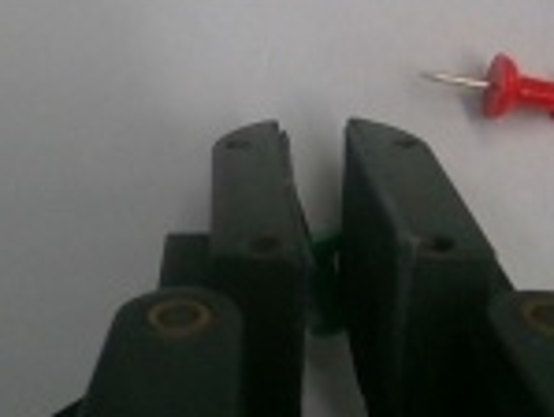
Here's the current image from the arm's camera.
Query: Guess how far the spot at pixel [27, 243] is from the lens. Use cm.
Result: The depth is 10.0 cm.
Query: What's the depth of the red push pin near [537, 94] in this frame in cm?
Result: Estimated at 11.2 cm.
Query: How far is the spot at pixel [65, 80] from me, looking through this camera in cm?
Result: The depth is 10.4 cm.
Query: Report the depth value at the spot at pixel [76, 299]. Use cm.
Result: Looks like 9.9 cm.
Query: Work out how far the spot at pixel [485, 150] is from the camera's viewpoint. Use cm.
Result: The spot at pixel [485, 150] sits about 11.5 cm away.
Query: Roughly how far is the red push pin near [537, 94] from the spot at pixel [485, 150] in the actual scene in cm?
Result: About 1.0 cm.
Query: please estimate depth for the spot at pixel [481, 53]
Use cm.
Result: About 11.7 cm from the camera.
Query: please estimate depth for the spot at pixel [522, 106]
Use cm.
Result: The camera is 11.4 cm from the spot at pixel [522, 106].
